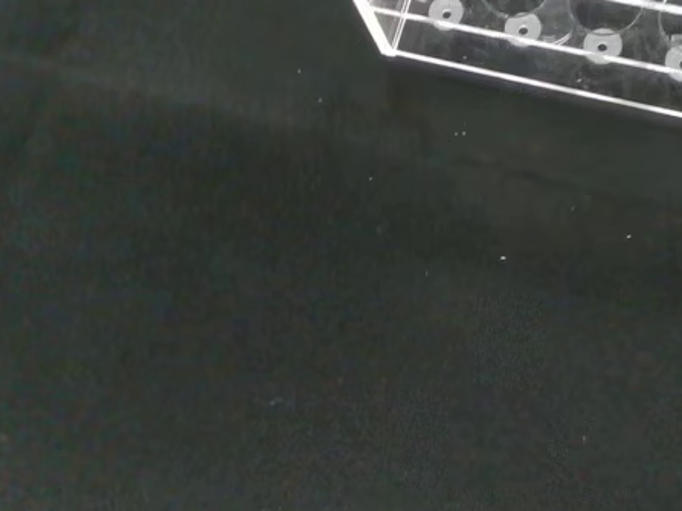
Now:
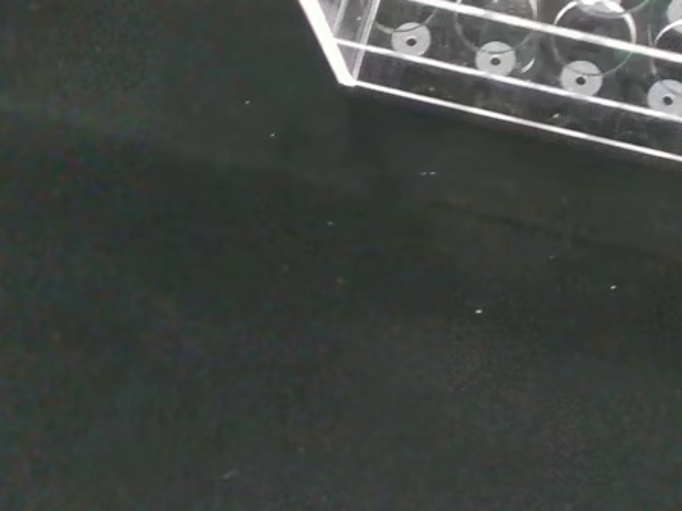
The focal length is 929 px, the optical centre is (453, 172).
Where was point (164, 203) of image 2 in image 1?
[223, 161]
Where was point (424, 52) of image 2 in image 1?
[458, 22]
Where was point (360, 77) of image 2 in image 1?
[400, 47]
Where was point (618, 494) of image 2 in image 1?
[631, 427]
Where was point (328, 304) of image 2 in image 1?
[367, 251]
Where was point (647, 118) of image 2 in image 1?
[664, 81]
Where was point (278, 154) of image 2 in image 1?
[324, 118]
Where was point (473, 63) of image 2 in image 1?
[502, 30]
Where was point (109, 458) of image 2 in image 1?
[171, 384]
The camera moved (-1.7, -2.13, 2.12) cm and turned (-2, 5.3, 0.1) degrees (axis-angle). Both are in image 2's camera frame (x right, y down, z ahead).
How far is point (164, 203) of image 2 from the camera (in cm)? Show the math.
Same point in image 1: (223, 161)
Lens distortion: small
Corrected for the turn = (223, 161) rotated by (2, -5.3, -0.1) degrees = (129, 128)
Shift in y = 128 - 203 = -75 px
Pixels from centre = 128 - 172 = -44 px
Depth = (focal length · move down - pixels from centre · move ahead) / shift = (929 · (-2.13) - (-44) · 2.12) / (-75) = (-1978.77 - (-93.28)) / (-75) = -1885.49 / (-75) = 25.1 cm
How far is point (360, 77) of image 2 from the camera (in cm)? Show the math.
Same point in image 1: (400, 47)
Lens distortion: small
Corrected for the turn = (400, 47) rotated by (2, -5.3, -0.1) degrees = (312, 13)
Shift in y = 13 - 77 = -64 px
Pixels from centre = 13 - 172 = -159 px
Depth = (focal length · move down - pixels from centre · move ahead) / shift = (929 · (-2.13) - (-159) · 2.12) / (-64) = (-1978.77 - (-337.08)) / (-64) = -1641.69 / (-64) = 25.7 cm
